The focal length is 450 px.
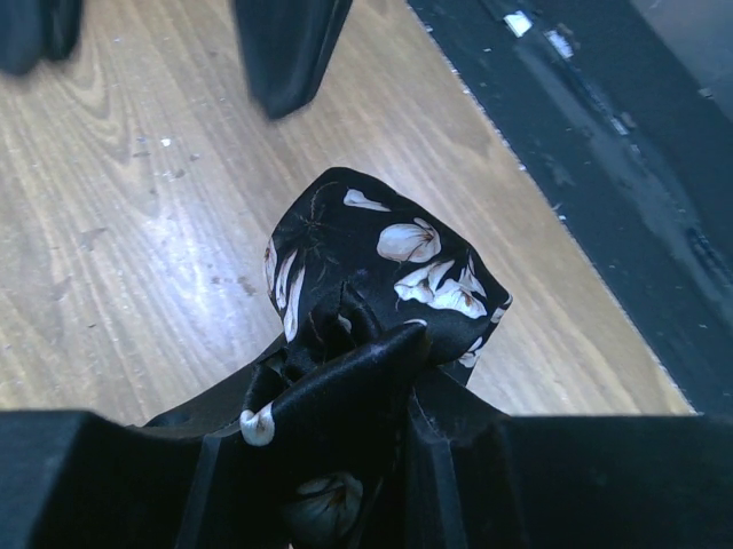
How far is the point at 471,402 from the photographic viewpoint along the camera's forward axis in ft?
0.28

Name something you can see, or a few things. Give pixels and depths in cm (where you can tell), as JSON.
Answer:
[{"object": "bench", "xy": [138, 229], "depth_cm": 22.6}, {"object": "tie", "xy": [379, 269]}]

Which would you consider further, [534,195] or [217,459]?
[534,195]

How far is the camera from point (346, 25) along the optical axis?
0.860ft

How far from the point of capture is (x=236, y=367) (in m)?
0.21

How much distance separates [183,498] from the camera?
0.06 m

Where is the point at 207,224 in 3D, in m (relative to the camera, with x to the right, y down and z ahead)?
(-0.082, -0.028, 0.228)

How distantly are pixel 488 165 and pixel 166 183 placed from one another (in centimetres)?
17.2

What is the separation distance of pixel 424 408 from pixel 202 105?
0.23 metres

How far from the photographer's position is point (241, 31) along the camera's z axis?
8.6cm

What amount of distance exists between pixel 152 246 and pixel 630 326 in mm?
246

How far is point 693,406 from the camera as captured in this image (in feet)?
0.72

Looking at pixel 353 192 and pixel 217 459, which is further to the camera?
pixel 353 192

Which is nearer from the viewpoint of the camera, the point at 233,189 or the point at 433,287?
the point at 433,287

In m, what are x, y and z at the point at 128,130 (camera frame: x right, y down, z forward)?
(-0.129, -0.080, 0.238)

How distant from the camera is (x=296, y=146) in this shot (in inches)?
9.50

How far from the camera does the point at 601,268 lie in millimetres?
235
